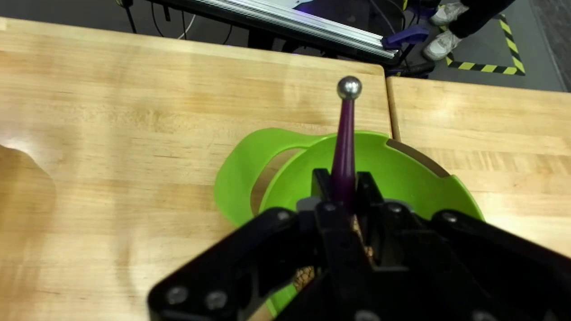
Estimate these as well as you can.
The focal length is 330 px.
Operator: The green bowl at pixel 402,182 or the purple handle at pixel 344,147: which one is nearer the camera?
Robot: The purple handle
Operator: Please identify which of point 324,103 and point 312,155 is nearest the camera.
Robot: Point 312,155
Operator: How far does point 31,103 lie from the point of view of this shot?
Robot: 324 millimeters
Operator: Report the point-to-point distance between the green bowl at pixel 402,182 and the purple handle at pixel 344,147.
Robot: 167 millimeters
Operator: Depth to point 74,226, please.
Robot: 293 millimeters
Operator: Which is at less depth: point 99,221 or point 511,108?
Robot: Point 99,221
